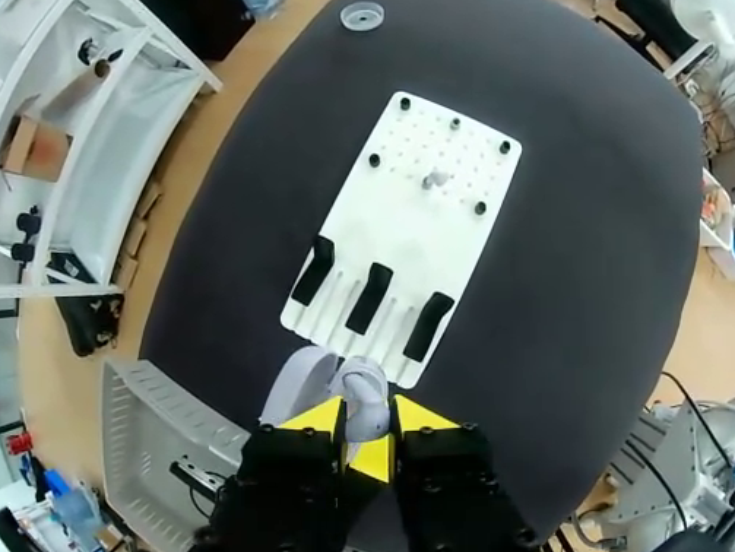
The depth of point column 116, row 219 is 1.069 m.
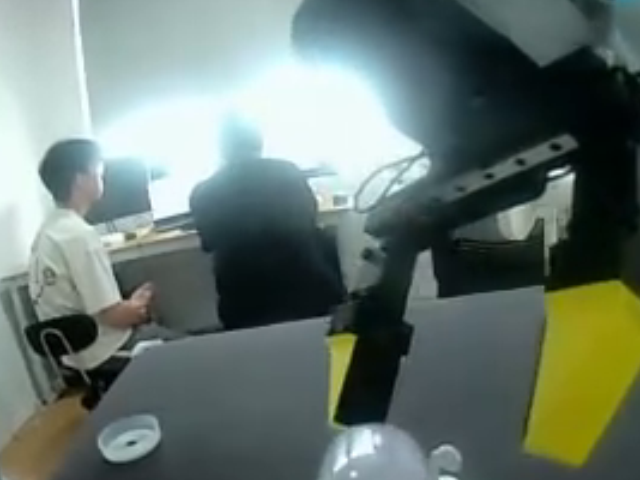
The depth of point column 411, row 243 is 0.196 m.
